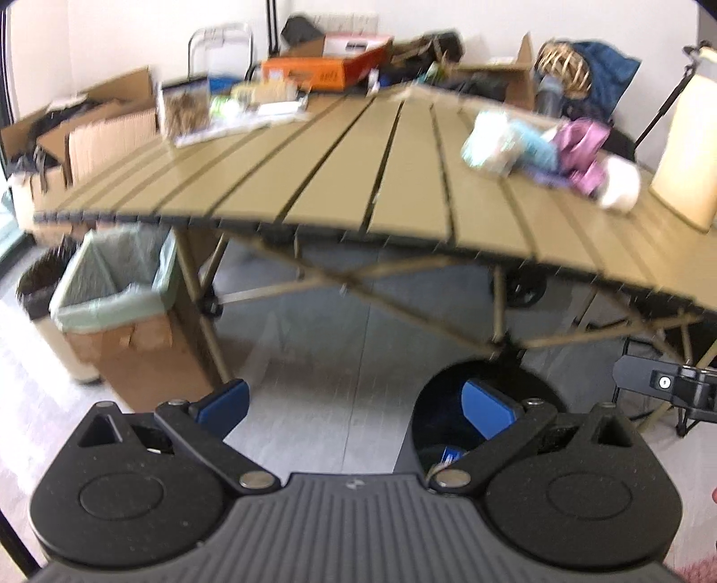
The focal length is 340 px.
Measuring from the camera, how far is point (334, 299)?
2.893 ft

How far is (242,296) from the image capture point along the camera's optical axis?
1.330ft

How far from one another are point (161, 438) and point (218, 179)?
260 millimetres

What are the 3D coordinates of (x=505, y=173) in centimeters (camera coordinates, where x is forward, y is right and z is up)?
(30.3, 15.2, 12.9)

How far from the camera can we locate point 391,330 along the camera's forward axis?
809 mm

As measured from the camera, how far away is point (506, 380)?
0.419 meters

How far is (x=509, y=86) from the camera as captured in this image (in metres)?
0.640

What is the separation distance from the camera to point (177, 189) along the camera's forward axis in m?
0.266

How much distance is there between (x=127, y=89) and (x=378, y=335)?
152.3cm

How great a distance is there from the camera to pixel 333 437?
0.603 meters

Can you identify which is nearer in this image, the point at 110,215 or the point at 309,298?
the point at 110,215

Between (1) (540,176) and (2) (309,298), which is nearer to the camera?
(1) (540,176)

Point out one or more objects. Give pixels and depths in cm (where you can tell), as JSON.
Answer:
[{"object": "tan slatted table", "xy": [313, 179], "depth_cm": 27.5}, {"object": "small dark-bagged bin", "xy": [40, 287]}, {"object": "green bag", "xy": [120, 305], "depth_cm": 37.6}, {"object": "black bin", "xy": [453, 395], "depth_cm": 44.4}]

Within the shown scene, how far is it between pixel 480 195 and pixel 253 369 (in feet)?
1.992

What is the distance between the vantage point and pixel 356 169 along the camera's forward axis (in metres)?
0.294

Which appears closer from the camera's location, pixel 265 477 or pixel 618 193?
pixel 265 477

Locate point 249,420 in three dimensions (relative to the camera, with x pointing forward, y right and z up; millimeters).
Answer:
(616, -216, -244)

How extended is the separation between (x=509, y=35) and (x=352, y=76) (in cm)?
70.9
